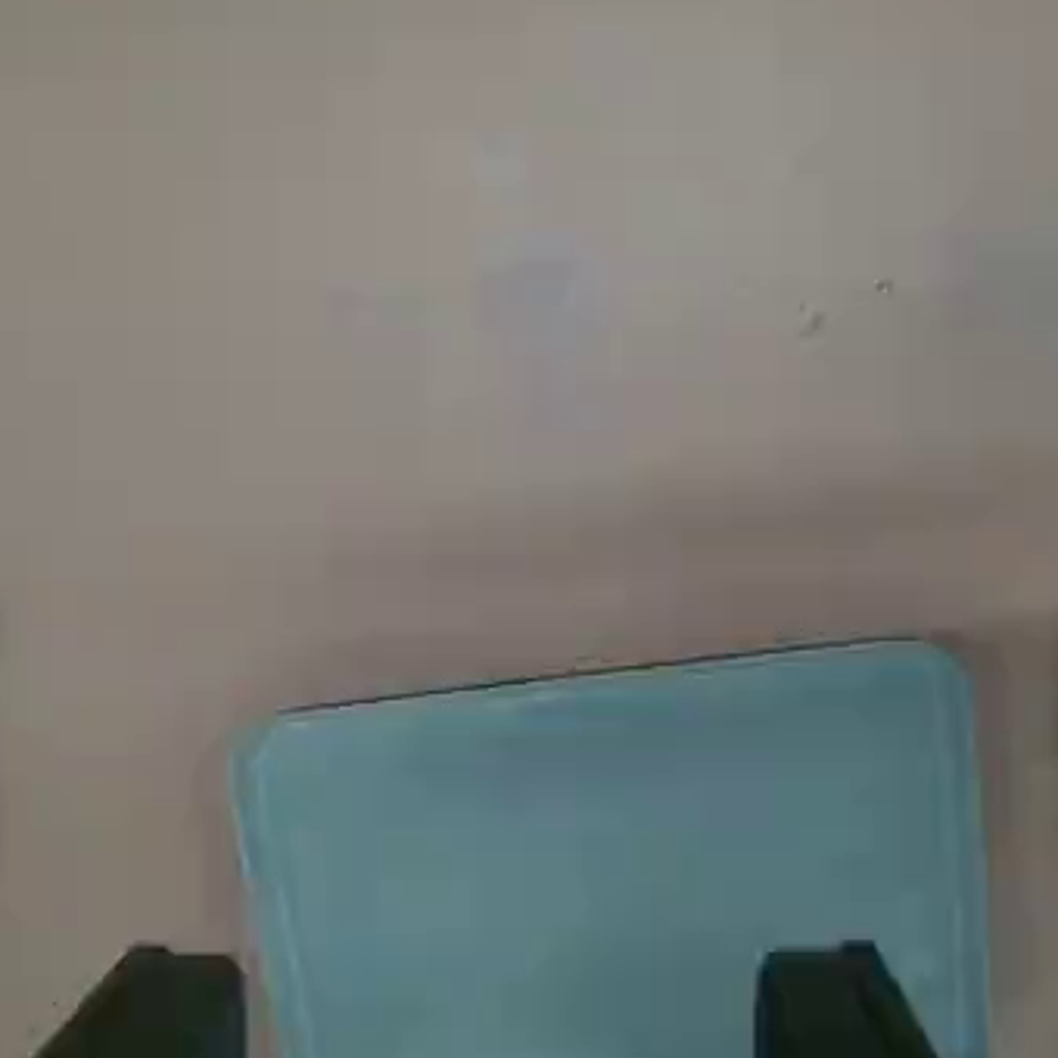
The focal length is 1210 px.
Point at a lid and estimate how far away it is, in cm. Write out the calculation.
Pixel: (524, 888)
Edge pixels: (262, 956), (981, 867)
Size in the image = √((981 - 262)² + (956 - 867)²) = 724 px
Real size ≈ 35.5 cm
Distance from the camera = focal length × real size / size in the image = 1210 × 35.5 / 724 = 59.3 cm
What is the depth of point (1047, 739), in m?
0.57
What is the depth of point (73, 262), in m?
0.54
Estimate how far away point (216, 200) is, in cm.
53.1
